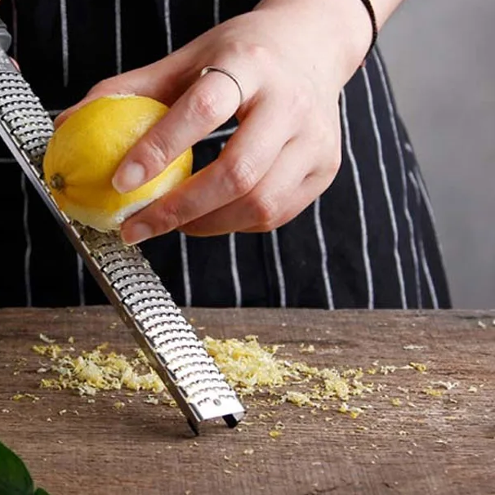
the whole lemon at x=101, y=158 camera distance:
35.5 in
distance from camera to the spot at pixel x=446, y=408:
36.8 in
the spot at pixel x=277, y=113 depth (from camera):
36.4 in
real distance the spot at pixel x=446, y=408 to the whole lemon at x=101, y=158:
7.7 in
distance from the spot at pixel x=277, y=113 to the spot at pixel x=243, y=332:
5.7 in
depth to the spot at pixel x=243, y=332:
40.2 in
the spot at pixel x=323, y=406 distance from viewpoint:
36.7 in
